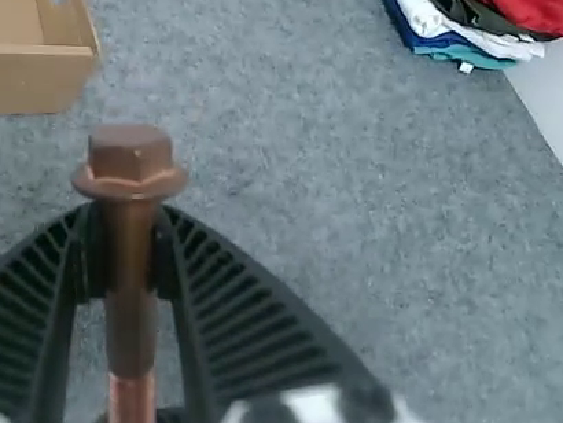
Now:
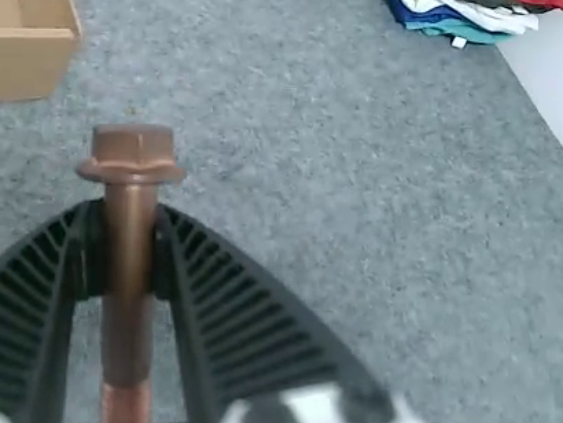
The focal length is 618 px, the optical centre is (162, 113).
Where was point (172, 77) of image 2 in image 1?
[185, 95]
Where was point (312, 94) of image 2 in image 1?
[320, 115]
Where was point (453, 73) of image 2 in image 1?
[460, 98]
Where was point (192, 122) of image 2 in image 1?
[203, 140]
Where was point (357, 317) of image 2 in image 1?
[360, 333]
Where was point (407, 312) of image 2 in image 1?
[409, 329]
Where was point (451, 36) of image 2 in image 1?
[458, 61]
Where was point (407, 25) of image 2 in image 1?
[415, 50]
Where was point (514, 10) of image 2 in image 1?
[520, 37]
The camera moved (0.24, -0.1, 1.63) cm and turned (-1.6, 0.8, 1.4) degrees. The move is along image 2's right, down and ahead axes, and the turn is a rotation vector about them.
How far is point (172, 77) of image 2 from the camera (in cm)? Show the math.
Same point in image 1: (185, 95)
Lens distortion: small
Without the rotation = (185, 95) rotated by (1.6, -0.8, -1.4) degrees = (176, 77)
Parallax in x = 176 - 172 = 4 px, too small to triangulate
Estimated depth: about 46.0 cm
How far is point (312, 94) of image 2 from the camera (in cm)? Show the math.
Same point in image 1: (320, 115)
Lens distortion: small
Without the rotation = (320, 115) rotated by (1.6, -0.8, -1.4) degrees = (311, 94)
Parallax in x = 311 - 312 = -1 px, too small to triangulate
Estimated depth: about 51.8 cm
